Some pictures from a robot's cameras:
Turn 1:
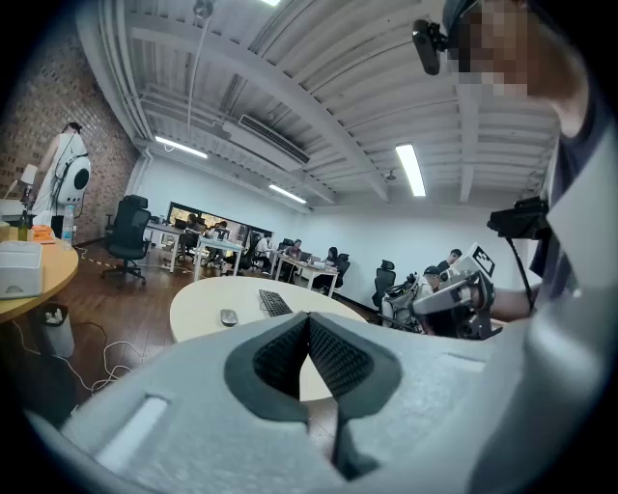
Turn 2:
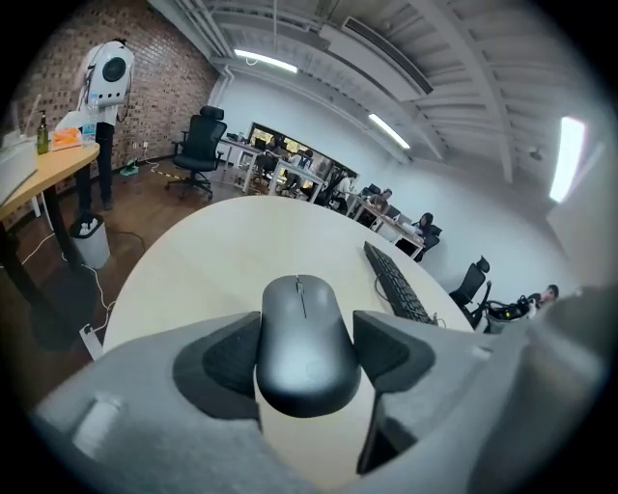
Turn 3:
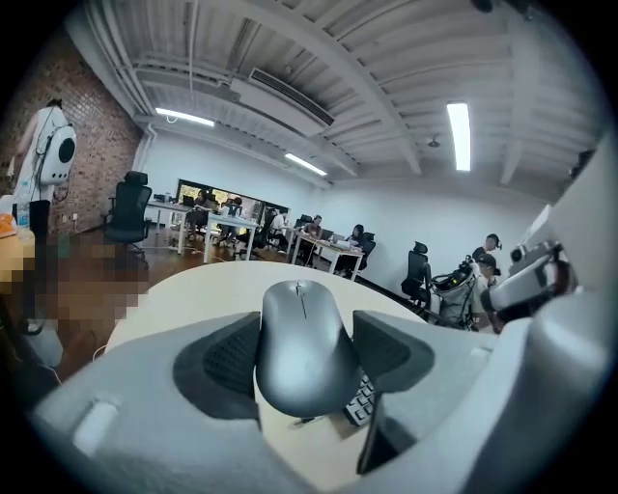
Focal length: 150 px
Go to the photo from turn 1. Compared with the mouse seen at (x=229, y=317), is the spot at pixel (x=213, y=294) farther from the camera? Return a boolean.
true

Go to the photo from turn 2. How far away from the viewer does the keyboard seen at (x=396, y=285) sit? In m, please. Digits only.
0.29

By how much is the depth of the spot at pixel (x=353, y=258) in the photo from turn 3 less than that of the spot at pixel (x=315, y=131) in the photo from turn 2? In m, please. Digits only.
0.50

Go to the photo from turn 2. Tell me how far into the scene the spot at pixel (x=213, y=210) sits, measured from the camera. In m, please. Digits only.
0.26

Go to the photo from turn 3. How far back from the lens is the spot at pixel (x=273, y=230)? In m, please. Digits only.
4.01

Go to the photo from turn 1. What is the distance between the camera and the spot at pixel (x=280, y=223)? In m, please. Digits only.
5.48

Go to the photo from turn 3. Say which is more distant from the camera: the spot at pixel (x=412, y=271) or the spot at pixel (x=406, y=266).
spot at pixel (x=406, y=266)

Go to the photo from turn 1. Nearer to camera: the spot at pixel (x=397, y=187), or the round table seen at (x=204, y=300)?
round table seen at (x=204, y=300)

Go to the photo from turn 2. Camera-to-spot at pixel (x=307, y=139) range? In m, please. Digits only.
3.56

